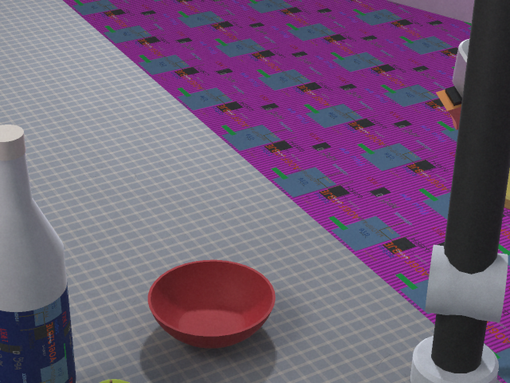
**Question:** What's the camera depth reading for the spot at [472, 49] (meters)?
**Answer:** about 0.93m

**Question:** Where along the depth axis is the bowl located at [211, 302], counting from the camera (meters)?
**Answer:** about 1.18m

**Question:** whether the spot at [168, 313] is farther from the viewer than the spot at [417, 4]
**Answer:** no

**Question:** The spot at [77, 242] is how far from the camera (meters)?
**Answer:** about 1.28m

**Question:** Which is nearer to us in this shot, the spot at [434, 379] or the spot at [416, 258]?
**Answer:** the spot at [434, 379]

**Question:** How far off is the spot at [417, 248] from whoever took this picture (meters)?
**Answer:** about 2.65m

